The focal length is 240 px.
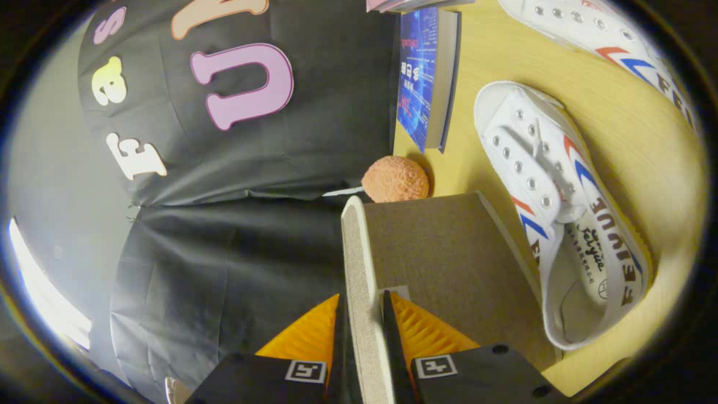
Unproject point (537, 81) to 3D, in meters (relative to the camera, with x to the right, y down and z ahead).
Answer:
(0.157, -0.123, 0.140)

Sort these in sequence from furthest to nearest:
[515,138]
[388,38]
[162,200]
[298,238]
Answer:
[162,200]
[298,238]
[388,38]
[515,138]

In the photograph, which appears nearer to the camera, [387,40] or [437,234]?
[437,234]

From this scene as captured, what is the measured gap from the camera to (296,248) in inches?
28.94

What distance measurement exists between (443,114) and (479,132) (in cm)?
14.3

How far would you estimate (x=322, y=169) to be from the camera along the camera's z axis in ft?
2.745

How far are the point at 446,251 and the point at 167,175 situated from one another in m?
1.075

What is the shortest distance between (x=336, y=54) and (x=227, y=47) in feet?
1.060

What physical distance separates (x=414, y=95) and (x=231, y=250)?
0.768m

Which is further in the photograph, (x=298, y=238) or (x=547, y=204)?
(x=298, y=238)

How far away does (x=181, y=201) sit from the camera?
0.867 meters

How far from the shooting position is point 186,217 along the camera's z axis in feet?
2.688

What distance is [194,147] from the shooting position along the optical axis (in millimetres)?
703

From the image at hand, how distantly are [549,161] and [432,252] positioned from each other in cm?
12.5

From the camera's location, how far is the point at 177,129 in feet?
2.071

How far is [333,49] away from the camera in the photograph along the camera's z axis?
532 millimetres

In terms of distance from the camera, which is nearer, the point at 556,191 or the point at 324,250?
the point at 556,191

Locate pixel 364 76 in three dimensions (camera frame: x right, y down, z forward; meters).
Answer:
(0.014, -0.420, 0.610)

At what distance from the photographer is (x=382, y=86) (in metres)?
0.636

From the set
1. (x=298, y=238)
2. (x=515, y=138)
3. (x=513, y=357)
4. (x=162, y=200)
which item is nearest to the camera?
(x=513, y=357)

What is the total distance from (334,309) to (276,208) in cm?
76.4

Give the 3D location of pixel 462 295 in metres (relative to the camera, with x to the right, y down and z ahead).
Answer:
(0.080, 0.084, 0.160)

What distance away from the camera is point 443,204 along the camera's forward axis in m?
0.235
